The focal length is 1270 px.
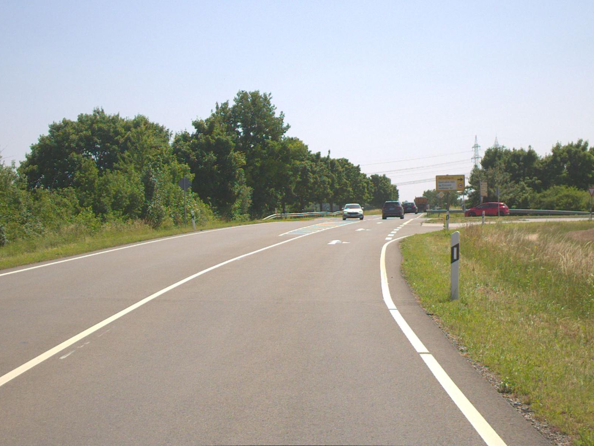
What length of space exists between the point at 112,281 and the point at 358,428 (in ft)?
51.3

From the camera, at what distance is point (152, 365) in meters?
11.6

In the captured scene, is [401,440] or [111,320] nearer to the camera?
[401,440]

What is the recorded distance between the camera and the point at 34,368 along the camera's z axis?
451 inches

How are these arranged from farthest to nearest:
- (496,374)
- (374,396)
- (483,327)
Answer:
(483,327)
(496,374)
(374,396)

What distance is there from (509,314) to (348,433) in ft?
31.2

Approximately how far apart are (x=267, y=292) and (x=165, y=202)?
5219cm

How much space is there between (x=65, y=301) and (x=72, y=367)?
732 cm

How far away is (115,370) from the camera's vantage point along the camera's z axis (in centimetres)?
1141

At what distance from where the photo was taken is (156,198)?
69834 millimetres

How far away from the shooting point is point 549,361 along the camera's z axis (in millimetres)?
12394

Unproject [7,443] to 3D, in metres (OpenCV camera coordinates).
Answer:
(-1.80, 1.36, 7.91)

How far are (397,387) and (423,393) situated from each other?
0.53m

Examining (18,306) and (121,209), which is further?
(121,209)

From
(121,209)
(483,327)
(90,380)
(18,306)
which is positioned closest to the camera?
(90,380)

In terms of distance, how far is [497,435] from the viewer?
843 centimetres

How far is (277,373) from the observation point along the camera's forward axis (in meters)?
11.2

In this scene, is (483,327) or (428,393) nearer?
(428,393)

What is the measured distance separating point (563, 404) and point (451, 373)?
5.62ft

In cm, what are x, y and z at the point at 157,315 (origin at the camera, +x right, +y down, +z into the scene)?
(-184, 121, 1683)

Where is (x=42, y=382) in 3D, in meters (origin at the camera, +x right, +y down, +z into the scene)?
(-2.11, 1.32, 10.56)

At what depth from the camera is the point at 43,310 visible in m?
17.3

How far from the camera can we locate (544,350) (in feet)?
43.7
